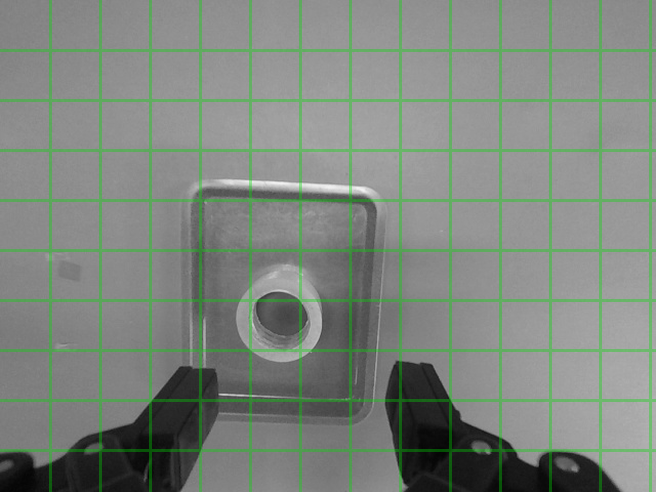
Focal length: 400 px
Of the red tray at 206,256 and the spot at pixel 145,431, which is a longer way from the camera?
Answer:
red tray at 206,256
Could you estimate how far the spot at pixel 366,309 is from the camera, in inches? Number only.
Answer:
21.3
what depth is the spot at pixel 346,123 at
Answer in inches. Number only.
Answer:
20.5
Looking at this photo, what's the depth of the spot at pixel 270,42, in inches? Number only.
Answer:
19.8
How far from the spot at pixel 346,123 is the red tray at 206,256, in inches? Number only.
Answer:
10.3
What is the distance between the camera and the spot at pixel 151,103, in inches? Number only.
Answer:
20.2
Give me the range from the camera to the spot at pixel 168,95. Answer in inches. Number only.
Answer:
20.2
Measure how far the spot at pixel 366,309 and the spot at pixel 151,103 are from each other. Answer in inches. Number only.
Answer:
15.5
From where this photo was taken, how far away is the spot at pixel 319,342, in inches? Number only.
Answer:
22.1
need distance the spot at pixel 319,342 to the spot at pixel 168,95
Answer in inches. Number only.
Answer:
15.3
